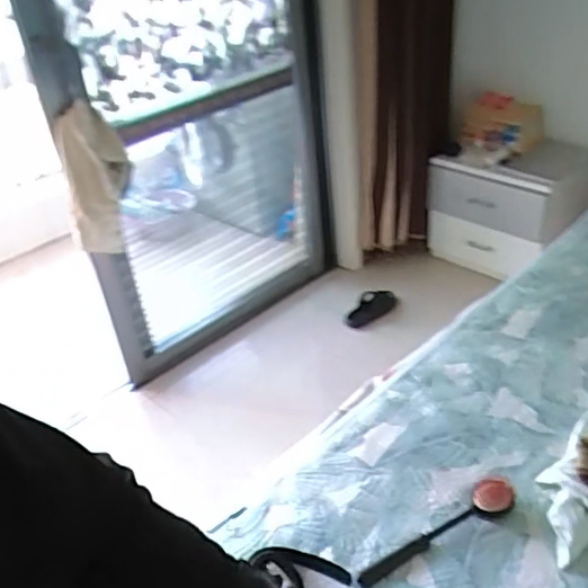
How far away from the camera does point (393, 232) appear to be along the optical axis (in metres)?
2.754

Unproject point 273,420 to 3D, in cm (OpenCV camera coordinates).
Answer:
(-7.2, 43.6, 218.2)

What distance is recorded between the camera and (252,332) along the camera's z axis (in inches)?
101.92

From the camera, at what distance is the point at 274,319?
2.594m

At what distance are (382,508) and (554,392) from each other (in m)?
0.540

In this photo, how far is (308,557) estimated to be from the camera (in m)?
1.129

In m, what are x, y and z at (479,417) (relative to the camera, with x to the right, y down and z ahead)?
(0.420, 0.279, 1.436)

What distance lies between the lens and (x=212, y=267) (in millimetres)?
2478

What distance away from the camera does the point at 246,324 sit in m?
2.493

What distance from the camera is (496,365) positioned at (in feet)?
5.093

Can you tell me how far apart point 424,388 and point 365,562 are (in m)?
0.498

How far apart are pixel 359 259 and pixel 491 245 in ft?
1.800

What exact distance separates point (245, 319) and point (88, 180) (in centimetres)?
93.8

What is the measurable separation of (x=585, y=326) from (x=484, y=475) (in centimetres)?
63.1

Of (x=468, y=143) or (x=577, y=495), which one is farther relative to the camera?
(x=468, y=143)

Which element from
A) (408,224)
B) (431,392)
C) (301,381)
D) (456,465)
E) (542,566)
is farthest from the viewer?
(408,224)

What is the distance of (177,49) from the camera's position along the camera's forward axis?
6.145 ft

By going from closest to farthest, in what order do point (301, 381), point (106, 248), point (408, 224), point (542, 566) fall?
point (542, 566) < point (106, 248) < point (301, 381) < point (408, 224)

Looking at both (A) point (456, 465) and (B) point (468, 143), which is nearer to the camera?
(A) point (456, 465)

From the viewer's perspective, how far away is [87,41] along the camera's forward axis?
64.55 inches

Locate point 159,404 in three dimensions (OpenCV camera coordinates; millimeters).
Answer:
(-476, 393, 2246)

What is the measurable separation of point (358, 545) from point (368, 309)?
1.387m

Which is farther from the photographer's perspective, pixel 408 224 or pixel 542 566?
pixel 408 224
